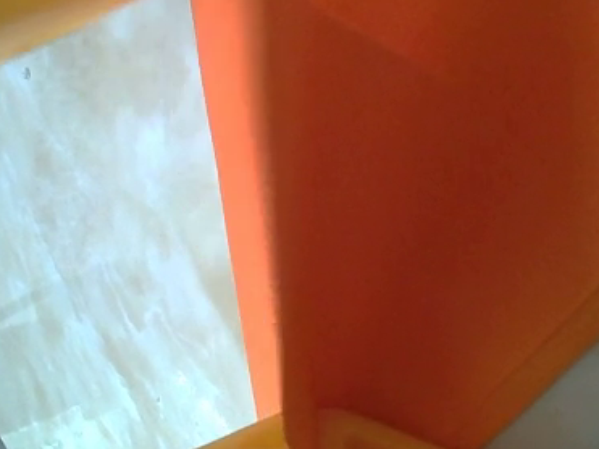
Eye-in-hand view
Q1. Estimate how far from the lens the point at 37,191 is. Round it. Say it as you would aloud.
A1. seven inches

Q2. Where along the depth axis is the point at 94,226, counting from the camera? Round it. Say it as you would aloud.
A2. six inches

Q3. The point at 438,354 is less than 2.1 inches from camera, true?
A3. no

Q4. So how far away from us is the point at 491,315 in this picture? Round it. Say it as you would aloud.
A4. three inches

Q5. Depth-wise, the point at 578,76 or the point at 430,433: which comes first?
A5. the point at 578,76

Q6. Calculate the distance from the point at 37,191 to the point at 438,354. Round it. Say it as you would aloud.
A6. six inches

Q7. Along the viewing direction, how far away is the point at 456,441? Round it. Say it as you would aloud.
A7. three inches

